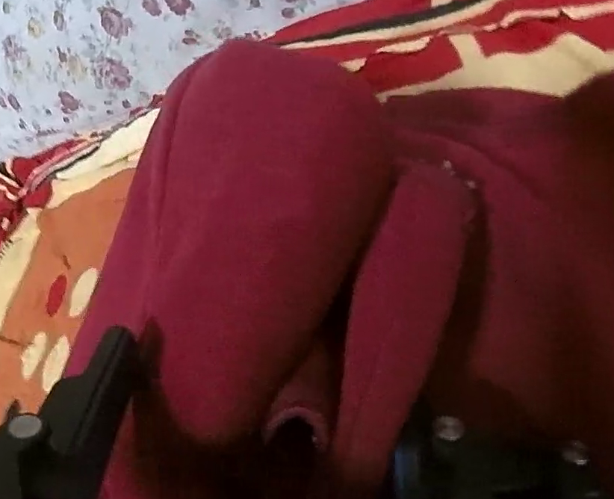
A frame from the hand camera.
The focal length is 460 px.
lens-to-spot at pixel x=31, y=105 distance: 396mm
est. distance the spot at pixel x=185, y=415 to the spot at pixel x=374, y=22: 219mm
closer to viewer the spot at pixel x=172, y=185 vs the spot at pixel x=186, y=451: the spot at pixel x=186, y=451
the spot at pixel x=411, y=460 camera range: 78mm
